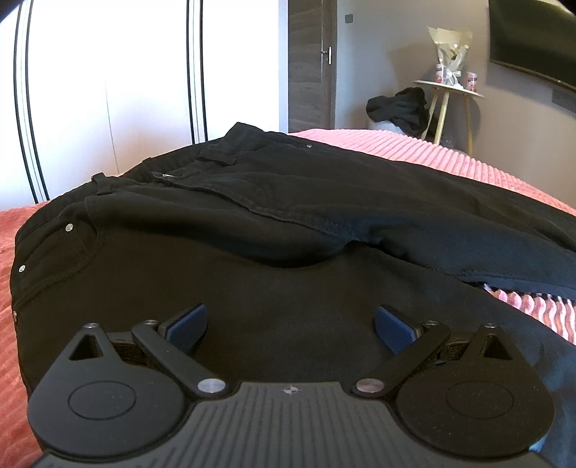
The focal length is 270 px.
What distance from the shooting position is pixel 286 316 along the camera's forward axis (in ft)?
0.48

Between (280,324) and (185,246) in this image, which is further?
(185,246)

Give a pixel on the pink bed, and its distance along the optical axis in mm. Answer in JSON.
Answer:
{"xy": [414, 148], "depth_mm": 444}

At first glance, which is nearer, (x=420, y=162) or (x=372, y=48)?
(x=420, y=162)

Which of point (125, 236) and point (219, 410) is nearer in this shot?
point (219, 410)

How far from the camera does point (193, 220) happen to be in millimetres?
184

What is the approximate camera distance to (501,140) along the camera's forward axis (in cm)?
130.7

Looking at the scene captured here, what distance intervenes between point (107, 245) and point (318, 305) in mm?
168

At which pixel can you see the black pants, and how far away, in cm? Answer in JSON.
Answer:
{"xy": [288, 223], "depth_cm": 19.3}

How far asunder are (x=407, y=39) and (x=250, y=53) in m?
1.36

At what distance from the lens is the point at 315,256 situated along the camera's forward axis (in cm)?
18.6

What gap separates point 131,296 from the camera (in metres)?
0.15

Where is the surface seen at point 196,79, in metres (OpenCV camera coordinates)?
(-0.466, -0.766, 1.021)

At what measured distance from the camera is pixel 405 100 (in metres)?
1.55

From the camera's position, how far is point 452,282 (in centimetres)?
15.0

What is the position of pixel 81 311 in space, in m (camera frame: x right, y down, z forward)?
(-0.146, 0.047, 0.135)

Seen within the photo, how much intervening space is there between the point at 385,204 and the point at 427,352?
140 millimetres

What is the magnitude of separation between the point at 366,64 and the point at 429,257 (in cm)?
243.7

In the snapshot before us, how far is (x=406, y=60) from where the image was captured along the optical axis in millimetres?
1620
